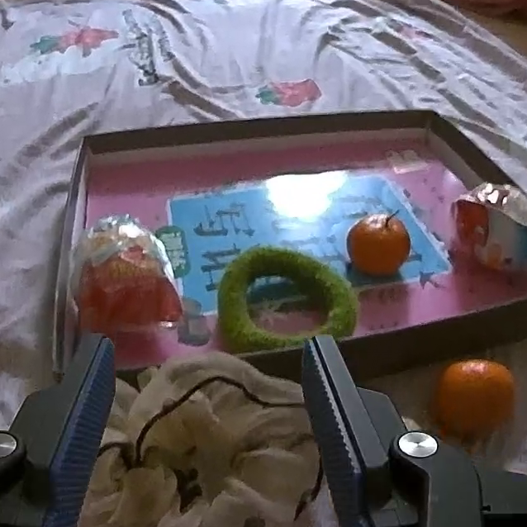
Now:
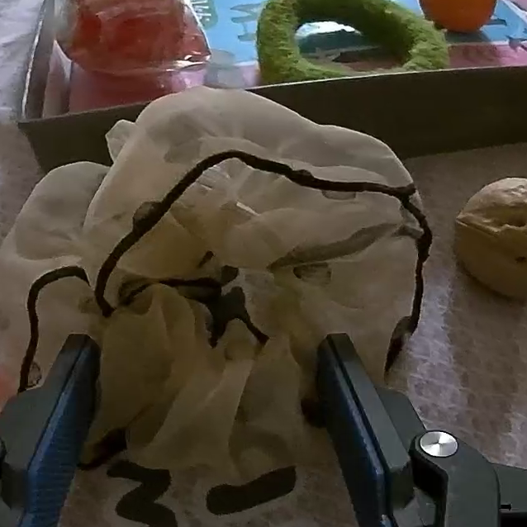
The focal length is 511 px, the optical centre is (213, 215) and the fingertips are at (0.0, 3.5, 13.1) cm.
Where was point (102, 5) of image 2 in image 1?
[107, 282]
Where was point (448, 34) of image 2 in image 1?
[366, 285]
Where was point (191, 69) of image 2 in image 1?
[169, 329]
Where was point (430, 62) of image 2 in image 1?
[341, 325]
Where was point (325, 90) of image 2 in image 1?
[263, 357]
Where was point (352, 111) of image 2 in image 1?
[279, 368]
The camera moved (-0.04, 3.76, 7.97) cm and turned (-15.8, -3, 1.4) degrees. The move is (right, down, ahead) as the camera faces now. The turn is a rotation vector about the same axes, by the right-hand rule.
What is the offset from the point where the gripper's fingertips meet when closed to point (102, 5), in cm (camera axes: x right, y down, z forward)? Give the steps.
Match in image 1: (107, 282)
Lens distortion: too large to triangulate
Depth ≈ 16.2 cm
Right of the camera ≈ -3.8 cm
Down from the camera ≈ -7.2 cm
From the fingertips = (right, down, depth) − fingertips = (-3.8, -7.2, 16.2) − (0.0, 3.5, 13.1) = (-3.8, -10.7, 3.1) cm
Is that point where the fingertips would close? no
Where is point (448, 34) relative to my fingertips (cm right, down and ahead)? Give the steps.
Match in image 1: (366, 285)
Lens distortion: too large to triangulate
Depth ≈ 20.7 cm
Right of the camera ≈ 10.8 cm
Down from the camera ≈ -8.4 cm
From the fingertips = (right, down, depth) − fingertips = (10.8, -8.4, 20.7) − (0.0, 3.5, 13.1) = (10.8, -11.9, 7.6) cm
Is that point where the fingertips would close? no
